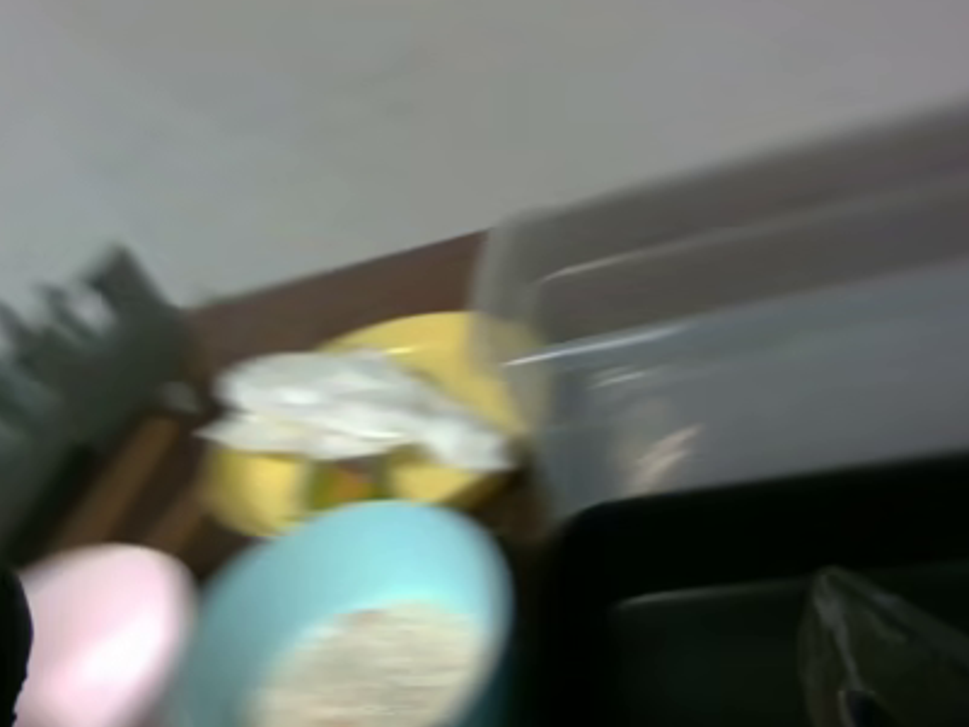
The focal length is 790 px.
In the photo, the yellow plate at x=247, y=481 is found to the left of the gripper.
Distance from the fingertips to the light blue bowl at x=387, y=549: 21.9 centimetres.
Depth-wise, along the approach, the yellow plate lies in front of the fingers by 27.7 centimetres.
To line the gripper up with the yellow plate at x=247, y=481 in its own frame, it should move 8.4 centimetres left and 16.6 centimetres down.
